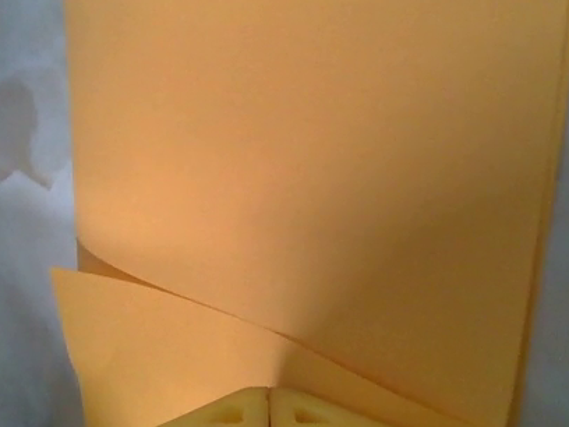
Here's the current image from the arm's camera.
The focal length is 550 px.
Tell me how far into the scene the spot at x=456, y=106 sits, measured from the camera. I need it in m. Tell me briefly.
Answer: The camera sees the spot at x=456, y=106 at a depth of 0.068 m.
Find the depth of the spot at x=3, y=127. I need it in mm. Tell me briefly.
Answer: Along the camera's viewing axis, the spot at x=3, y=127 is 143 mm out.
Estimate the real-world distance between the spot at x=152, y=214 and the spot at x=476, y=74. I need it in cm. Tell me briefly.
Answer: The spot at x=152, y=214 and the spot at x=476, y=74 sit about 6.7 cm from each other.
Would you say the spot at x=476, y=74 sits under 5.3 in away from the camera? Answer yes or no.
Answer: Yes
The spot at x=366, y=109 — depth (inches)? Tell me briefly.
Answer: From the lens, the spot at x=366, y=109 is about 3.0 in away.
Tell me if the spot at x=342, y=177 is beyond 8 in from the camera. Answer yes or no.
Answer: No
